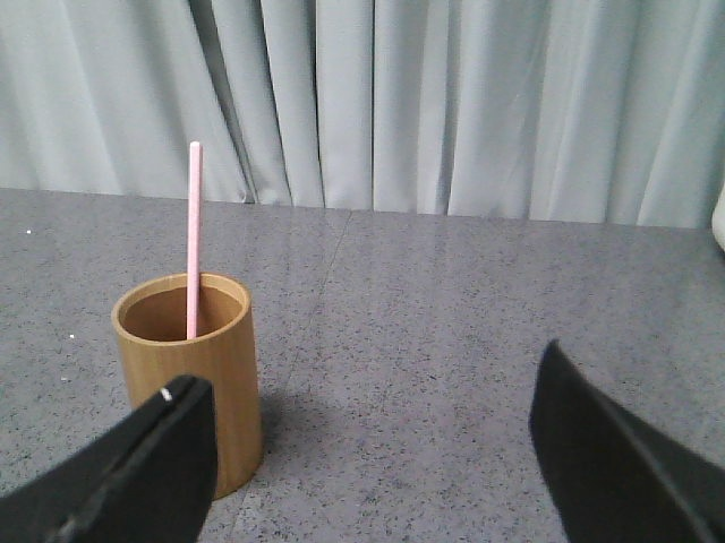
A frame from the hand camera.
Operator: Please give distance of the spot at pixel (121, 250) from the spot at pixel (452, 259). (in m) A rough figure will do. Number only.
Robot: 0.41
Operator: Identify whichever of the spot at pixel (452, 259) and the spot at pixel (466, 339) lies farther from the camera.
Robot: spot at pixel (452, 259)
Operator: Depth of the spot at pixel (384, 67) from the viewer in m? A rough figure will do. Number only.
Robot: 0.71
